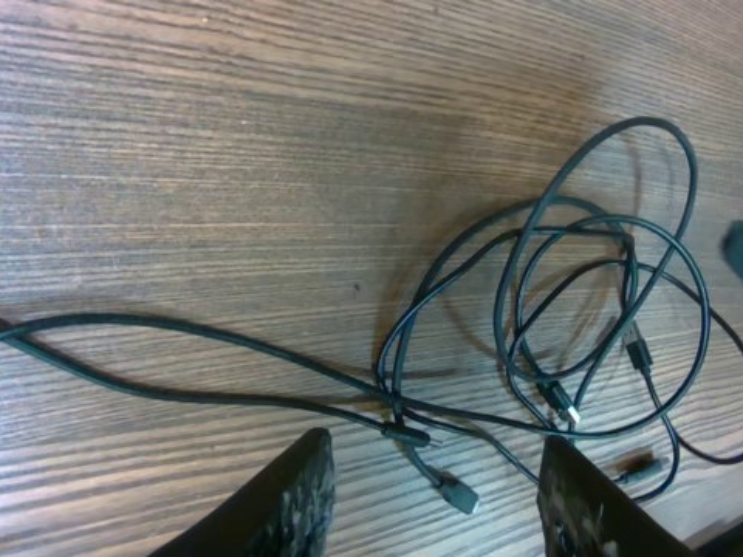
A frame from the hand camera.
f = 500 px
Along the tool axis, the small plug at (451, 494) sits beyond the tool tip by 5 in.
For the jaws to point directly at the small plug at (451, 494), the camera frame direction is down.
